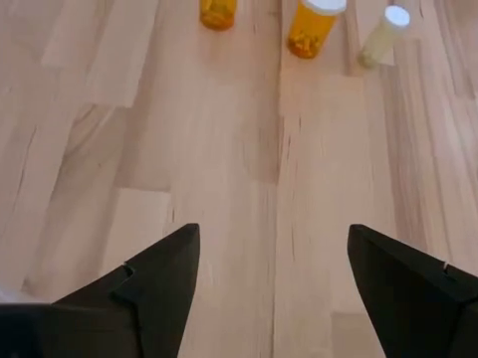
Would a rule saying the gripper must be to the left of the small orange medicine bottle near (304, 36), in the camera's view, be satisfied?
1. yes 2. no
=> 1
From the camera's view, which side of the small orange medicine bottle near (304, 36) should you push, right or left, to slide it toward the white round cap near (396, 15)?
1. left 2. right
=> 1
